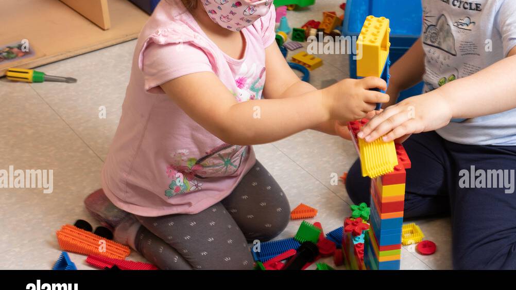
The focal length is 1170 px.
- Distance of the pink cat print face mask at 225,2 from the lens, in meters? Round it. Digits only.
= 1.4
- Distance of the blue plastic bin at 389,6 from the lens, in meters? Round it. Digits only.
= 2.1
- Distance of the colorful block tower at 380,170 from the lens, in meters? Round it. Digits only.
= 1.4
